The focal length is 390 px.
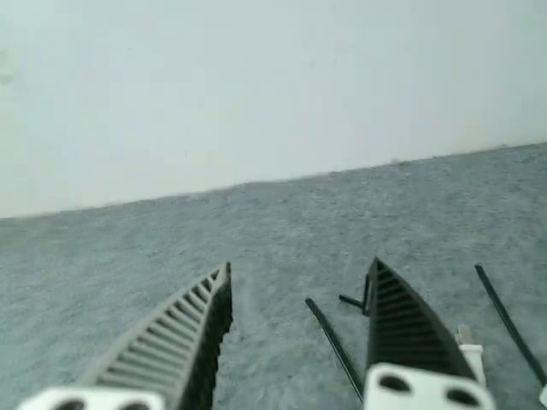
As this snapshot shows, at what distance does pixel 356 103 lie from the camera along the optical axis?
0.416 m

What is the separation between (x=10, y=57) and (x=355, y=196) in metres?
0.414

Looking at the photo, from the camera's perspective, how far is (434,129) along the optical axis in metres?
0.423

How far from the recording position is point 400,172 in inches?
17.35

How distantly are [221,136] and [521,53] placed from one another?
0.318 metres

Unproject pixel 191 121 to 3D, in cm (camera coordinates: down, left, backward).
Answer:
(-9.8, 9.4, -45.1)

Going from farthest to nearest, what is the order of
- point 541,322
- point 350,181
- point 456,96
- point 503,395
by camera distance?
point 350,181 → point 456,96 → point 541,322 → point 503,395

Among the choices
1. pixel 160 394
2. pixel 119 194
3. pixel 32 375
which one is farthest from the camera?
pixel 119 194

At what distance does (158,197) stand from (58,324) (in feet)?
0.673

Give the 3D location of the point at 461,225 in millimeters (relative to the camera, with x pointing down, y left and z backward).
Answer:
(18, -171, -349)

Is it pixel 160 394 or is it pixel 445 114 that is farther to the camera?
pixel 445 114

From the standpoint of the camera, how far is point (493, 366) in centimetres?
24.2

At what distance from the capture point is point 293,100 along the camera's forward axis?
0.421 m

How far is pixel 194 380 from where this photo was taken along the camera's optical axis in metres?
0.084

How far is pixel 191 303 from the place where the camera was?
0.106m

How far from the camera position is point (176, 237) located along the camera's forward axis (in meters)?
0.441

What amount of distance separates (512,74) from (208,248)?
353mm

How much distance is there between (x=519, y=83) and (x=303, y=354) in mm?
338

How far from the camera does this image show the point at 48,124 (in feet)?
1.550

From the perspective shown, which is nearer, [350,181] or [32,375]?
[32,375]

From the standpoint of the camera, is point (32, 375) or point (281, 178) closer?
point (32, 375)

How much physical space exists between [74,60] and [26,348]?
0.978 ft

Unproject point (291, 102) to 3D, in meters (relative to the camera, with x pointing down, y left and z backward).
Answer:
(-0.113, -0.022, -0.423)
